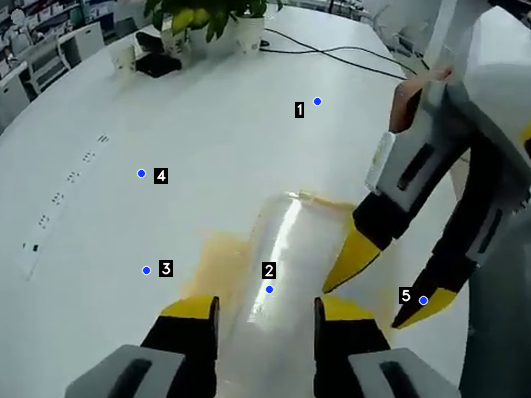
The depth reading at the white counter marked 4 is 27.1 cm.
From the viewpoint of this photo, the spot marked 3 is 20.3 cm away.
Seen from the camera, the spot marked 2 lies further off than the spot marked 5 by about 10.0 cm.
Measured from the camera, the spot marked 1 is 39.3 cm away.
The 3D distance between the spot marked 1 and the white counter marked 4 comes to 32.4 cm.
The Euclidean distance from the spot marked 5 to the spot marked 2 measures 13.9 cm.
